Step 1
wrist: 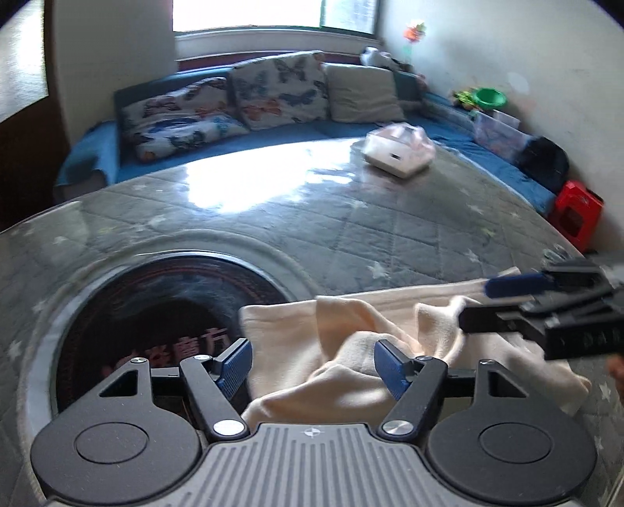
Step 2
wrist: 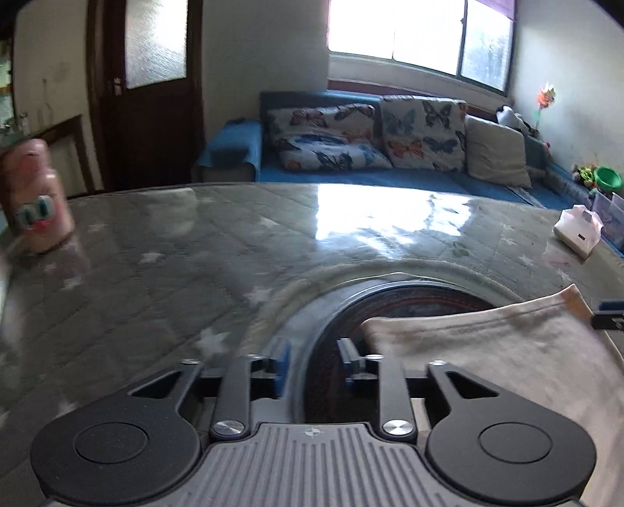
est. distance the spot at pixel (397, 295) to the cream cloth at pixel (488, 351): 3.7 inches
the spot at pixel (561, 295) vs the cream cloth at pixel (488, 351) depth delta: 2.2 inches
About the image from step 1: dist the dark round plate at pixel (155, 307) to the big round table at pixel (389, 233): 10.0 inches
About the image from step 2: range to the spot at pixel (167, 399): 2.6 inches
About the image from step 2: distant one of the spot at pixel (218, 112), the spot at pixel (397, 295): The spot at pixel (218, 112)
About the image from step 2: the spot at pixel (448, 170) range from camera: 63.1 inches
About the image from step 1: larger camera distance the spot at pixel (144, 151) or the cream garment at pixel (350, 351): The spot at pixel (144, 151)
